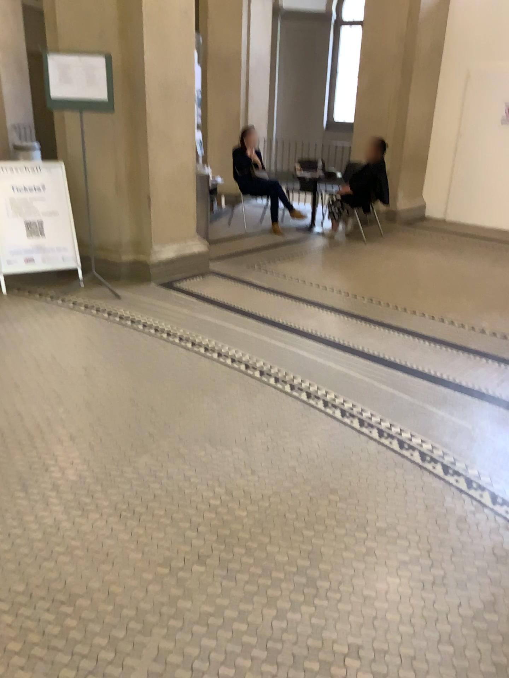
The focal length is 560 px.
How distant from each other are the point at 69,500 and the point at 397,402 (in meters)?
1.79

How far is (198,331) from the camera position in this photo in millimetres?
4012

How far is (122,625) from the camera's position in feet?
5.79

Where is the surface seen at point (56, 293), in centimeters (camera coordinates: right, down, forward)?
(-165, -35, 466)

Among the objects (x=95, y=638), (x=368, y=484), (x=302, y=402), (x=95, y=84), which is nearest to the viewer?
(x=95, y=638)

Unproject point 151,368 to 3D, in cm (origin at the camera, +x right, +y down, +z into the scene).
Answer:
(-64, 19, 343)

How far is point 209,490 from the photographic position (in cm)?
239

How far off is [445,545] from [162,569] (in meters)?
1.06

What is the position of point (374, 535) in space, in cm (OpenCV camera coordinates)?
(46, 76, 218)

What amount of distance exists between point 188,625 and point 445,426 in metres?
1.71

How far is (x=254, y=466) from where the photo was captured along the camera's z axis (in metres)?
2.57

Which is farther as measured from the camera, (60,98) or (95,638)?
(60,98)

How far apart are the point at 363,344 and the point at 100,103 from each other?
2.63 metres

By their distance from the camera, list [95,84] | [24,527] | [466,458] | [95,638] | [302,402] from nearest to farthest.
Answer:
[95,638] → [24,527] → [466,458] → [302,402] → [95,84]

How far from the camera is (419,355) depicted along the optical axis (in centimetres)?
377

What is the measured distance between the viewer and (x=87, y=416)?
2.90m

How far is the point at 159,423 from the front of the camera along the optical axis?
285 cm

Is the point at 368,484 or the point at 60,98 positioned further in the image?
the point at 60,98

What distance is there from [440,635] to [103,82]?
4089 millimetres

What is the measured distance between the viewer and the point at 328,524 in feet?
7.31

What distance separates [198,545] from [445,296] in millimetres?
3447

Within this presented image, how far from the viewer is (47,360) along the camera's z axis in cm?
350

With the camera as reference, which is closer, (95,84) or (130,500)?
(130,500)
